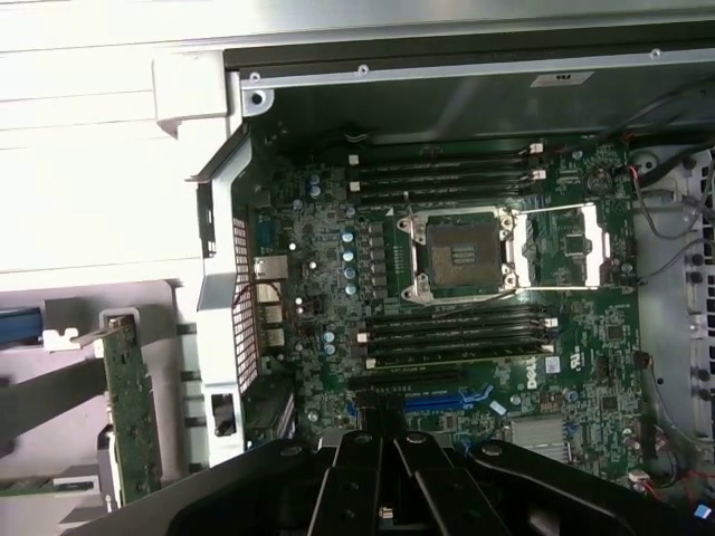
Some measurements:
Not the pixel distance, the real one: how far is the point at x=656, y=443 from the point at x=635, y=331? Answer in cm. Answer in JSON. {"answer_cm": 9.6}
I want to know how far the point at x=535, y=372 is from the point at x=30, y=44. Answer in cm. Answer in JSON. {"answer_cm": 49.7}
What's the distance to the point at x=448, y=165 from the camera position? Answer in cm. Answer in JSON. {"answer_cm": 35.0}
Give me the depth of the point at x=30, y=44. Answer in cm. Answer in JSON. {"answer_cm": 36.1}
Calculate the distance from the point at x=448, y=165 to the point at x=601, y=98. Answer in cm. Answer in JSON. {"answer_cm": 11.3}
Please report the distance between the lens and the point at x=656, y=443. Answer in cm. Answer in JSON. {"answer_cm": 36.0}
